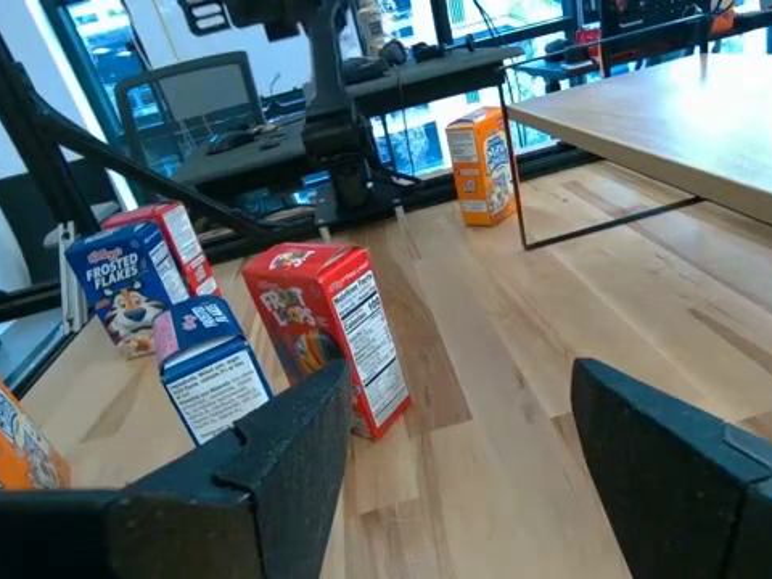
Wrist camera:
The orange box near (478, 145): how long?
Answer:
It comes to about 0.128 m.
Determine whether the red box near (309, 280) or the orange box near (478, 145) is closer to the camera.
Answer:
The red box is closer.
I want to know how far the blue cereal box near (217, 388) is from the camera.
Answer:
About 0.237 m.
